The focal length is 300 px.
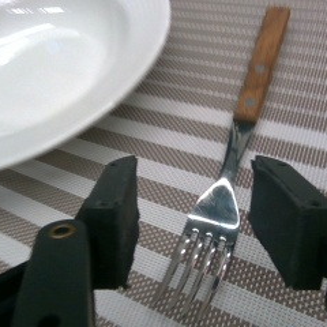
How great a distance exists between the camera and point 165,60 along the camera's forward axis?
21.0cm

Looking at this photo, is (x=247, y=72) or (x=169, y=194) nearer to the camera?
(x=169, y=194)

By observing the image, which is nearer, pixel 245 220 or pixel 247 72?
pixel 245 220

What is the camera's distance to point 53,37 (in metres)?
0.24

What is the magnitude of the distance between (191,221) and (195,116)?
0.07 m

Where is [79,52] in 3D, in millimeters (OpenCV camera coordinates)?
(-63, -84, 225)

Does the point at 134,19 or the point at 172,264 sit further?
the point at 134,19

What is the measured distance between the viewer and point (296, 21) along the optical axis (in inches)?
8.14

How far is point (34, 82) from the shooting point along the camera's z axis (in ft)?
0.71

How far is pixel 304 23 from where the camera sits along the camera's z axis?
204 mm

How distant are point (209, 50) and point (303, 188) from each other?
0.16 meters

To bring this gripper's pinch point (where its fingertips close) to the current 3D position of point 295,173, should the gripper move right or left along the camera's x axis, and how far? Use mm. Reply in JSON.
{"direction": "right", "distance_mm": 27}

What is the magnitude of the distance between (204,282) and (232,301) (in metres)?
0.01

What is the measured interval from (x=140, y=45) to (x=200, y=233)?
11.3 cm

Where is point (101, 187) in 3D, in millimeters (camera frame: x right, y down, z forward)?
(-17, 6, 81)

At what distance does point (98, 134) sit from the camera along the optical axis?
18.5 cm

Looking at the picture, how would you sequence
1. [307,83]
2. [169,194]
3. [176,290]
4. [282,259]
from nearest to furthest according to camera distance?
1. [282,259]
2. [176,290]
3. [169,194]
4. [307,83]

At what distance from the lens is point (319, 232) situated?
0.07 metres

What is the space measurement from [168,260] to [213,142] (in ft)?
0.23

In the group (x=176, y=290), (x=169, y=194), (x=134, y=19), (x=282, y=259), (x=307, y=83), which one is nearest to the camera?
(x=282, y=259)

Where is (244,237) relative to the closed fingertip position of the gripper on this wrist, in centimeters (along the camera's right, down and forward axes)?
(2.6, 2.7, 2.2)

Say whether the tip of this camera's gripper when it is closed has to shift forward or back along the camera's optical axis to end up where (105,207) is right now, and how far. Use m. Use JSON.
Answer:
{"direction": "back", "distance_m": 0.041}

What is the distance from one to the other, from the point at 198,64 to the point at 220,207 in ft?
0.35

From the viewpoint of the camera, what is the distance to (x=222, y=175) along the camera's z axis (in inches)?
5.99

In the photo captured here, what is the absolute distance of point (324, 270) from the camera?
7.0cm

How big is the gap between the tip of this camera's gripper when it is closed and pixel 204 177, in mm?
43

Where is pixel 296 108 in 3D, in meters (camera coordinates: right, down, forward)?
(0.076, -0.031, 0.167)
